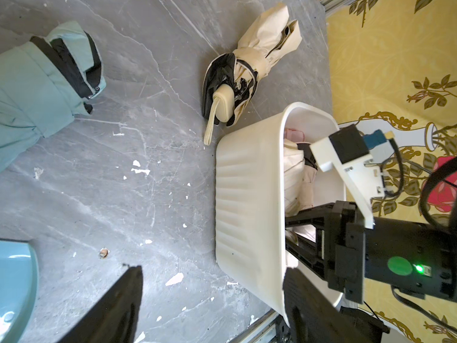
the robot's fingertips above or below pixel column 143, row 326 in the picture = above
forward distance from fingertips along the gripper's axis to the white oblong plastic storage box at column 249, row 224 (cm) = 12.9
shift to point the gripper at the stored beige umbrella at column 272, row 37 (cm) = right by 9.9 / up by 11.0
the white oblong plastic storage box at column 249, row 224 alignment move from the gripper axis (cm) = right by 4.9 / down by 8.7
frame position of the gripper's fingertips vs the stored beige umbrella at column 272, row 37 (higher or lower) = lower
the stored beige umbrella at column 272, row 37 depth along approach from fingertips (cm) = 30.9
